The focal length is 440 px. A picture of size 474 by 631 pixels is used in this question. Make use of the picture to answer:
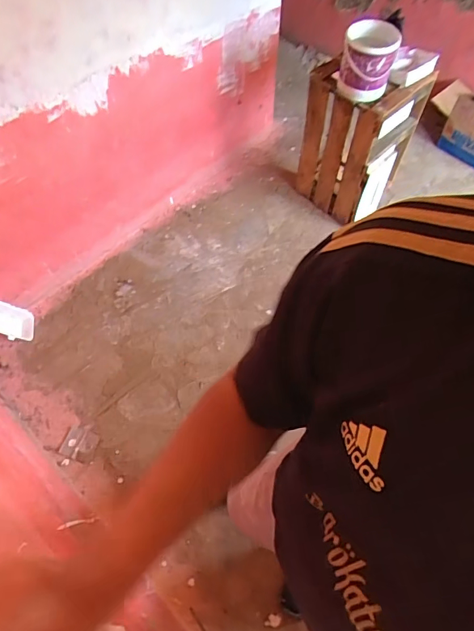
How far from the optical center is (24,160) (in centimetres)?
136.5

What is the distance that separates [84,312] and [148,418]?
1.620 feet

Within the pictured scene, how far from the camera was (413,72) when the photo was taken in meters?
1.582

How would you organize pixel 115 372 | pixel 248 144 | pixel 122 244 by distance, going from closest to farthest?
pixel 115 372
pixel 122 244
pixel 248 144

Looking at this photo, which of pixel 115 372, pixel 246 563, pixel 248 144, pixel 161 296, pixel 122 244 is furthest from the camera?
pixel 248 144

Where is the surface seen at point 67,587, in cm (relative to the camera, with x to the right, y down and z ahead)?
(-11.3, 18.2, 29.5)

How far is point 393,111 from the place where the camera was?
158.4 cm

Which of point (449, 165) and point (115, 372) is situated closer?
point (115, 372)

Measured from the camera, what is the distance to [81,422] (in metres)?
1.536

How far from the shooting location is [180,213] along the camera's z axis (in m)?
1.967

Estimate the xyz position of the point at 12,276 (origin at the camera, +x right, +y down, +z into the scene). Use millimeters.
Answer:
(-815, -143, 1607)

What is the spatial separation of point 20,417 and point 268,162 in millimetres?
1543

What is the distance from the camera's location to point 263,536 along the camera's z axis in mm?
789

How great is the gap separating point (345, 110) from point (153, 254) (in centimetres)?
93.4

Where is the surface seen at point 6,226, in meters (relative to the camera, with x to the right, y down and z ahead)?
(-0.774, -0.298, 1.485)

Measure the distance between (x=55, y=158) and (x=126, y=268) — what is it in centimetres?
51.6

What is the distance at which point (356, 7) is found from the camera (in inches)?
93.43

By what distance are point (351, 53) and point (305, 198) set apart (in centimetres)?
66.9

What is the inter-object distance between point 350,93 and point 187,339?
42.66 inches

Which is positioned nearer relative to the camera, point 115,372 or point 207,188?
point 115,372

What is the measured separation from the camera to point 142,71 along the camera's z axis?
4.608 ft

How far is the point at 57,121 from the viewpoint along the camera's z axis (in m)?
1.330

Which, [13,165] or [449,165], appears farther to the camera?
[449,165]
